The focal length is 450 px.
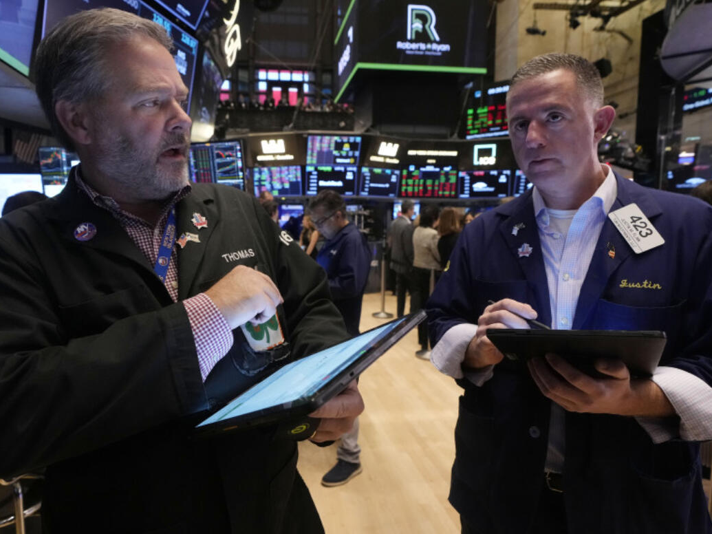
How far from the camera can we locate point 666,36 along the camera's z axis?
5.12 metres

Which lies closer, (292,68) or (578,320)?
(578,320)

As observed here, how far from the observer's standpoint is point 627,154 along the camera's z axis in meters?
7.46

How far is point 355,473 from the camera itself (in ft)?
9.81

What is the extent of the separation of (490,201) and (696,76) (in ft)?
11.9

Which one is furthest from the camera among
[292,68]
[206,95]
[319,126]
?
[292,68]

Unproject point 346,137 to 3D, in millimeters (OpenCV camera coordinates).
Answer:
(-176, -2238, 7858)

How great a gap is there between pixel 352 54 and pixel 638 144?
20.4 ft

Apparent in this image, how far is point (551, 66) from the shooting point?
1231 mm

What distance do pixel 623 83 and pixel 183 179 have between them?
13.3 metres

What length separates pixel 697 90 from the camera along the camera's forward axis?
8.79 m

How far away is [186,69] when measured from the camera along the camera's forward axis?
363 cm

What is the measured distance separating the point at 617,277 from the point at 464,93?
441 inches

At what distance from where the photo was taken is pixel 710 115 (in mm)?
8669

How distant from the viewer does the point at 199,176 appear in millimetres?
5124

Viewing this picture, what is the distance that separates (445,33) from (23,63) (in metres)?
7.93

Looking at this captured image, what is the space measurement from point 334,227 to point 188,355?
9.16ft

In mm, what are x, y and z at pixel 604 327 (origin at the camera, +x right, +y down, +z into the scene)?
(595, 147, 1099)

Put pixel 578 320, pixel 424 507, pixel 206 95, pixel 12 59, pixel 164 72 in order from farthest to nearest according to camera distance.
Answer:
pixel 206 95, pixel 424 507, pixel 12 59, pixel 578 320, pixel 164 72

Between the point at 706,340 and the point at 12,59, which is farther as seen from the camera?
the point at 12,59

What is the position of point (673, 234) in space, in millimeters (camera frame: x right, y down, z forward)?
(761, -78, 1105)

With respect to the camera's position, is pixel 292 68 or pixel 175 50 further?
pixel 292 68

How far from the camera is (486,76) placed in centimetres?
1515
